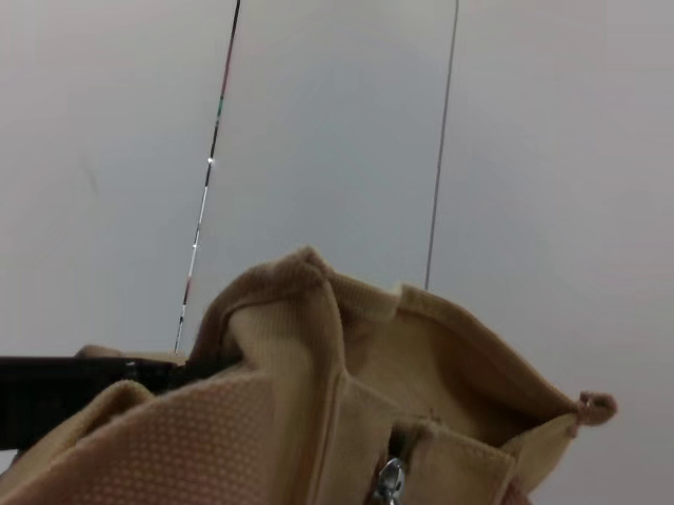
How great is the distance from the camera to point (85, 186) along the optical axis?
79.2 cm

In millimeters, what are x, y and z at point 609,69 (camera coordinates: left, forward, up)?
(-242, 588, 168)

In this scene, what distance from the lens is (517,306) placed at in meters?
0.576

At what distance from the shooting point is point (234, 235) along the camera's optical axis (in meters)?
0.840

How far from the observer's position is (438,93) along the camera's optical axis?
2.295ft

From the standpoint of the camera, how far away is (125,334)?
0.809 metres

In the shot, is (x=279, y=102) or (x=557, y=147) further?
(x=279, y=102)

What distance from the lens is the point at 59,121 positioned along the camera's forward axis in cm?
77.7

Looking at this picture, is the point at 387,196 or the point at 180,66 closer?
the point at 387,196

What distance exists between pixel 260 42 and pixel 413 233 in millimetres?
429

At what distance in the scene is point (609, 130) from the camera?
57.1cm

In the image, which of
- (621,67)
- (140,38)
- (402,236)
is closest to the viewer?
(621,67)

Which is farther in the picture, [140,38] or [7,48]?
[140,38]

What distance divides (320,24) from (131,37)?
9.89 inches

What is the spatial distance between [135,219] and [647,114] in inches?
23.75

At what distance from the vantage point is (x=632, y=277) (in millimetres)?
525

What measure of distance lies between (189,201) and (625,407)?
0.609 m

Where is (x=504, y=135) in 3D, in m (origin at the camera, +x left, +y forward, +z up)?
(-0.159, 0.635, 0.118)

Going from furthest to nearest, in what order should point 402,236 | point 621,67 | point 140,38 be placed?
point 140,38 → point 402,236 → point 621,67

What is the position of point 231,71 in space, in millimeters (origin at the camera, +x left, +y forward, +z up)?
(167, 946, 271)

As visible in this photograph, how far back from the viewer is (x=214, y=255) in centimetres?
85.3

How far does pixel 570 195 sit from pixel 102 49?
60.5 cm

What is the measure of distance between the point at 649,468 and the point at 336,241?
38.4cm
